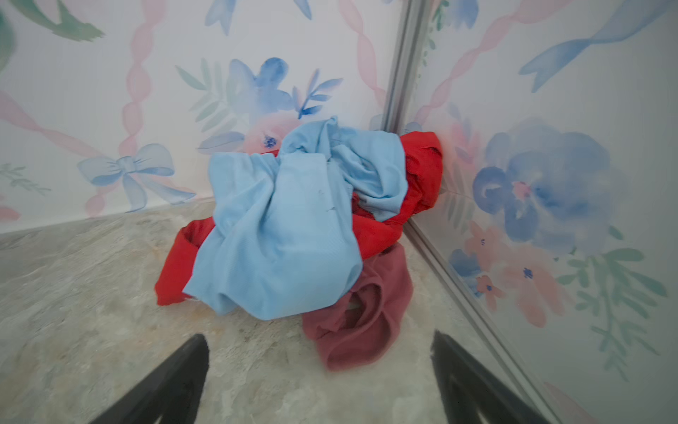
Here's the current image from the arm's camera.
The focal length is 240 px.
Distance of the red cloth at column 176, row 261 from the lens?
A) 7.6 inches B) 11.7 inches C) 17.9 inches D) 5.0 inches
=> B
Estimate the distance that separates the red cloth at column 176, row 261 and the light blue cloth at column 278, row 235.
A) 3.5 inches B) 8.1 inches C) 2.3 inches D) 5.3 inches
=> D
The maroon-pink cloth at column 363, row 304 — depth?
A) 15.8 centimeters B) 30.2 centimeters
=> B
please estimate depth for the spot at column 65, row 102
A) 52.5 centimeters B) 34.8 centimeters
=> B
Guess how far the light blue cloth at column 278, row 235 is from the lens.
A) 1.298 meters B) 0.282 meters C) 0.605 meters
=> B
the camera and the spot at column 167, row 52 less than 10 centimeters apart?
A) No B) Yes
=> A
